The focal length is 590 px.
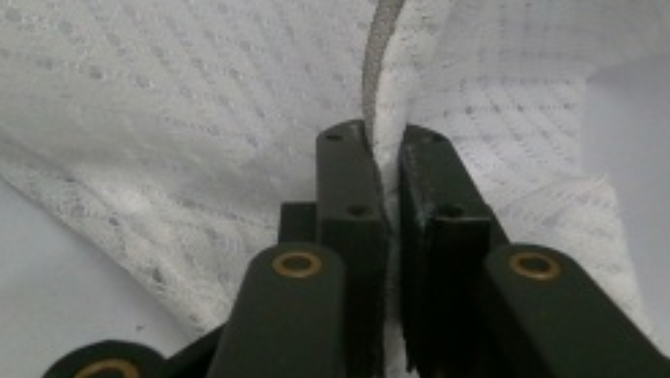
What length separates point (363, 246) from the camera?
85 millimetres

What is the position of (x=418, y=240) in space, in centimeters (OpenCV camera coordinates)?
(1.2, 0.7, 8.6)

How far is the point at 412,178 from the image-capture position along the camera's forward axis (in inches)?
3.72

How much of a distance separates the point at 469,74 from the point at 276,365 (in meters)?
0.119

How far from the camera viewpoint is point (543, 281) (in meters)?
0.074

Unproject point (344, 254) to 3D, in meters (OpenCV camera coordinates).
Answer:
(0.001, 0.009, 0.085)

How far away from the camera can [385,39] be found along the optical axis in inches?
4.15

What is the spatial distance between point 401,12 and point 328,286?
5.3 cm

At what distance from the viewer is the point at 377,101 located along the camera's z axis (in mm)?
109

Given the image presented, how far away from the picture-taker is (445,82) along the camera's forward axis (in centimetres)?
15.3

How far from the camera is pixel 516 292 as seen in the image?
7.2 cm

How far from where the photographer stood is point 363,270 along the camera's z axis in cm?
8.6

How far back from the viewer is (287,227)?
3.71 inches

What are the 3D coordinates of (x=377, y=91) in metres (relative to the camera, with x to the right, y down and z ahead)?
(0.008, -0.018, 0.109)
